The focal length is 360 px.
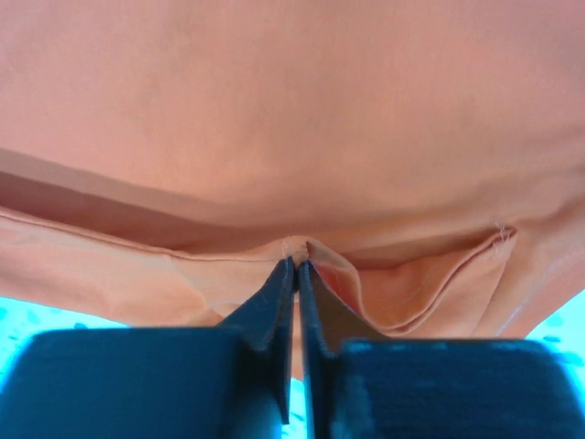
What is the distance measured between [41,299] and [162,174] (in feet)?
0.536

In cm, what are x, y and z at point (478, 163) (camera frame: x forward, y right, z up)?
(16.5, 8.2, 2.9)

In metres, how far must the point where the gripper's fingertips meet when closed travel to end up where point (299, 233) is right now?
0.056

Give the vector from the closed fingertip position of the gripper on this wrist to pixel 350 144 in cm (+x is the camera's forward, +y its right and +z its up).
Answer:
(2.1, 2.5, 5.6)

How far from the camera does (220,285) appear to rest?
231mm

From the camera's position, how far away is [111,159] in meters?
0.198

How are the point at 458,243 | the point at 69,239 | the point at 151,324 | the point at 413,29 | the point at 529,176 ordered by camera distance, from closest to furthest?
the point at 413,29, the point at 529,176, the point at 458,243, the point at 69,239, the point at 151,324

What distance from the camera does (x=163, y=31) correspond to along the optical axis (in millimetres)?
156

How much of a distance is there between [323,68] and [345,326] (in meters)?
0.115

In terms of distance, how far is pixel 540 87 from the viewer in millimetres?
143

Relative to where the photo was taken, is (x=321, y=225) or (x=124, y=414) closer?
(x=124, y=414)

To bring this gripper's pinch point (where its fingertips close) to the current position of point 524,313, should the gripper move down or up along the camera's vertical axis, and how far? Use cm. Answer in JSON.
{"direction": "down", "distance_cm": 3.3}

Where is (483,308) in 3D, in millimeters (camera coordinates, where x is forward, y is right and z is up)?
(203, 105, -48)

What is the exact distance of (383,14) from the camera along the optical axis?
0.454ft

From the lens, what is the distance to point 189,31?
154 mm

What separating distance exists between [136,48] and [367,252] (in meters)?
0.154

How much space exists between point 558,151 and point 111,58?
0.206m

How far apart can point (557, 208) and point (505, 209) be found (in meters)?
0.023

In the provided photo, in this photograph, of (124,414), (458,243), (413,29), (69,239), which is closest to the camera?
(124,414)

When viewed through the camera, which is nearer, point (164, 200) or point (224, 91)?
point (224, 91)

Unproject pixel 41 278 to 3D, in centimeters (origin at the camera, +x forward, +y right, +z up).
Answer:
(25.8, -18.7, -3.9)

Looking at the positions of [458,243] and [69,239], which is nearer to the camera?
[458,243]

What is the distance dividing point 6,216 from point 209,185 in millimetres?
140

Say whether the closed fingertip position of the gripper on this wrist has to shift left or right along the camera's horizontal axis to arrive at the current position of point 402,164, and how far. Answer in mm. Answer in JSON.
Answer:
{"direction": "right", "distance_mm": 50}

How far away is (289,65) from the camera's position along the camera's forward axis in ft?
0.507

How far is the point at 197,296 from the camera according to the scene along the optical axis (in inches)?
9.59

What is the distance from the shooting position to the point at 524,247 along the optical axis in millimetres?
183
